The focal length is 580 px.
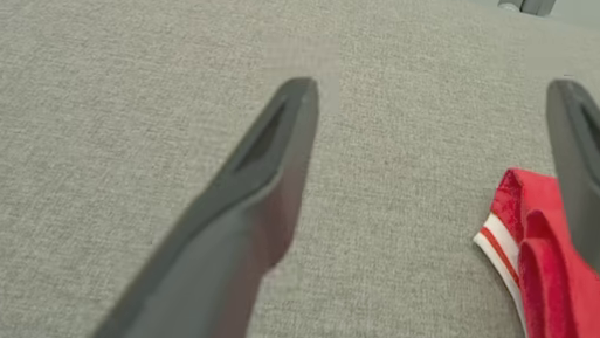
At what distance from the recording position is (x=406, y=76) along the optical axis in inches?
12.33

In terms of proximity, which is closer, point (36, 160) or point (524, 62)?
point (36, 160)

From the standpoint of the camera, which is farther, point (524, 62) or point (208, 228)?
point (524, 62)

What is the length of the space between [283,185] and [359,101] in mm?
212

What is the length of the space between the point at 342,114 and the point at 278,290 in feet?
0.330

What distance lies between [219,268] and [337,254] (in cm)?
15.6

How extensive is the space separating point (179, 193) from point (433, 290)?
0.106 m

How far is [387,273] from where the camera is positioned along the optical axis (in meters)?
0.224

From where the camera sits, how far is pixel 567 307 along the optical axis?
0.185 meters

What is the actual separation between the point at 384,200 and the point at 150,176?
0.314 ft

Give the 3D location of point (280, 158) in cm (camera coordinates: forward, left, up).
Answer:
(8.7, 0.3, 0.2)

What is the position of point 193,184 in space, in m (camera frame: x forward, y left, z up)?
(0.245, 0.041, -0.005)

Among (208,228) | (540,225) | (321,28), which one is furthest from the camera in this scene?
(321,28)

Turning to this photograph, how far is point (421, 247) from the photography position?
23.2 centimetres

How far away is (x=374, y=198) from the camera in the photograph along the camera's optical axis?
0.814 feet

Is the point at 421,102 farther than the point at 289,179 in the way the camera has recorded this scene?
Yes

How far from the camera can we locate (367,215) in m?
0.242

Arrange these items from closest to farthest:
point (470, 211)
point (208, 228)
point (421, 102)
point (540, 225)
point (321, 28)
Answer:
point (208, 228)
point (540, 225)
point (470, 211)
point (421, 102)
point (321, 28)

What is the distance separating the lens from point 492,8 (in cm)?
40.7

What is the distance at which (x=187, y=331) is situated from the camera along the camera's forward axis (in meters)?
0.070

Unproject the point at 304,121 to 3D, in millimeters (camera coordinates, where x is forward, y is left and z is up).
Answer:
(97, -1, 8)

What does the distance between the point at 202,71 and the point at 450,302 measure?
0.542 feet

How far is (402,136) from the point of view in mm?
277
